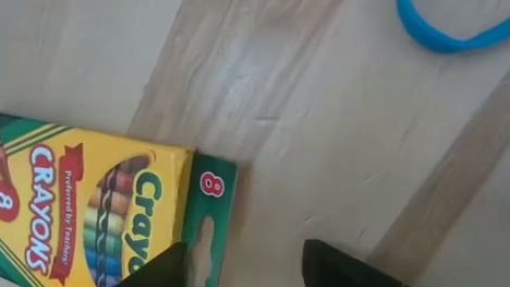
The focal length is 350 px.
Q1. Please tell me how far I should go up or down in the tool frame to center on the crayon box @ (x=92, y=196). Measure in cm.
A1. Up: 1.3 centimeters.

Q2. How far does the hand need to go straight ahead to be even with the crayon box? Measure in cm.
A2. 1.8 centimeters.

Q3. Does the crayon box sit on the left-hand side of the gripper in this picture? True or false?
A3. True.

